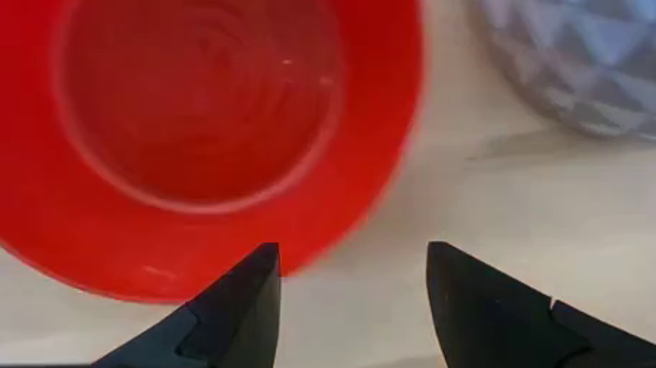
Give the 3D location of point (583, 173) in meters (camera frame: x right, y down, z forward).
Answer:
(0.089, -0.004, 0.165)

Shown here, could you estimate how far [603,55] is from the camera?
0.343ft

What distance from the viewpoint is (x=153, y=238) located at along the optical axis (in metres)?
0.144

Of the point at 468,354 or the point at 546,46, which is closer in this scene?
the point at 468,354

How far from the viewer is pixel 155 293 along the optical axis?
12.2cm

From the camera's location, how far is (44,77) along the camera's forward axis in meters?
0.142

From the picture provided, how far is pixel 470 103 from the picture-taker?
0.524ft

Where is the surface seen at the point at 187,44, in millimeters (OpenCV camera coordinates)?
(-45, -45, 151)

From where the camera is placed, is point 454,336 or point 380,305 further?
point 380,305

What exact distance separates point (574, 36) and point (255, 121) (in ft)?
0.310

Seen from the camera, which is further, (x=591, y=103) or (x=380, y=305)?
(x=380, y=305)

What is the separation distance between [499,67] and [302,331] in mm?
113

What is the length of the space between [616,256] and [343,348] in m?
0.104

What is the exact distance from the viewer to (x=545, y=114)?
6.36 inches

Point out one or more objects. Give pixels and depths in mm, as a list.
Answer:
- white faceted pot (642, 31): 91 mm
- red bowl (156, 103): 152 mm

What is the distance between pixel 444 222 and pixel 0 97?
14.1 cm

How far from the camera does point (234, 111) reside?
0.155m

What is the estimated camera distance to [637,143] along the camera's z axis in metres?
0.165
